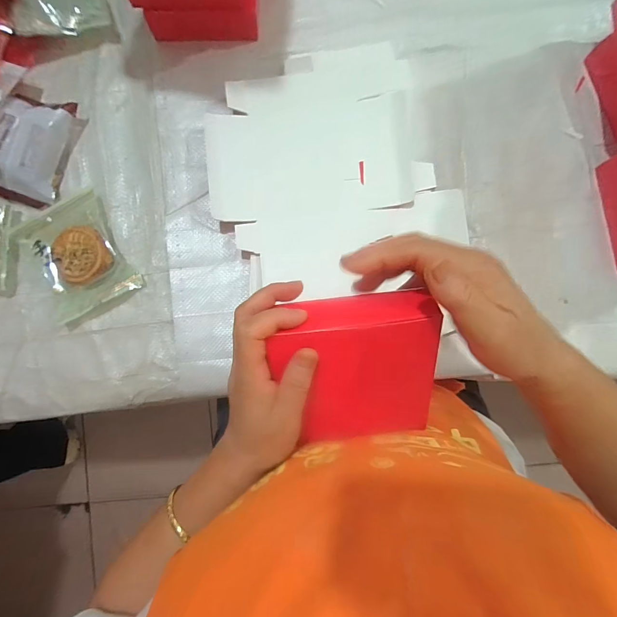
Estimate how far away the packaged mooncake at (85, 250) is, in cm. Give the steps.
Endpoints: (15, 295), (115, 242)
Actual span ≈ 13.8 cm
Span in the image = √((115 - 15)² + (295 - 242)²) = 113 px
Focal length ≈ 350 px
Depth = focal length × actual span / span in the image = 350 × 13.8 / 113 = 42.7 cm
